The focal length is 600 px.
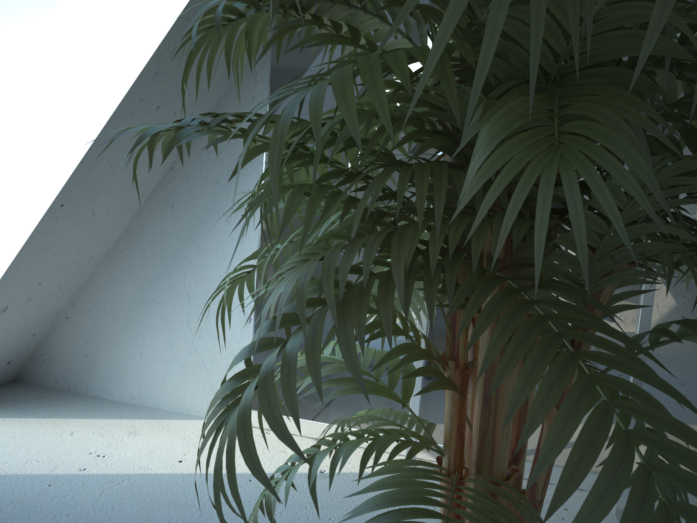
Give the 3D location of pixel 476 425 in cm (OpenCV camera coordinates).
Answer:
(14, 18, 67)

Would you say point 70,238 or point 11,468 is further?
point 70,238

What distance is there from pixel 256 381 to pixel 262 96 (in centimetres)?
166

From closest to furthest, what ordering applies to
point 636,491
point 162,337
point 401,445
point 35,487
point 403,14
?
point 403,14 → point 636,491 → point 401,445 → point 35,487 → point 162,337

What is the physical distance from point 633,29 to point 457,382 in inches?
16.6

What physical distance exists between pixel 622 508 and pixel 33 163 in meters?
1.95

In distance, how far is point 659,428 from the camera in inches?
17.4

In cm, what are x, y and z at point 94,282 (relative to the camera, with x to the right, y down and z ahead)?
(-95, 8, 226)

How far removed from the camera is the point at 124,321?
224 centimetres

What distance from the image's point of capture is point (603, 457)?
5.94ft

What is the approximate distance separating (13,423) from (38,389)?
0.35 m

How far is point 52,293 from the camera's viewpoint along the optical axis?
2139mm

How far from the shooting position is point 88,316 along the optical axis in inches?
89.8

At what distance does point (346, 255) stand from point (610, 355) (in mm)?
234

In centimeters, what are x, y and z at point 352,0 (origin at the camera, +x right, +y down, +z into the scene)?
(1, -35, 82)

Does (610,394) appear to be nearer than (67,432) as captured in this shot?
Yes

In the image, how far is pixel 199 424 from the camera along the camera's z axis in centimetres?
211

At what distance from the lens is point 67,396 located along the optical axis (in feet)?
7.48

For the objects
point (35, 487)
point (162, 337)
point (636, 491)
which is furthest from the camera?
point (162, 337)

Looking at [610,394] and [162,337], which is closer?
[610,394]

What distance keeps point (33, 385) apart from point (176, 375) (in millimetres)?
640

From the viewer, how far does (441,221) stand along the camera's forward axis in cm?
55

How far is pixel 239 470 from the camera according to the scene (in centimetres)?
179
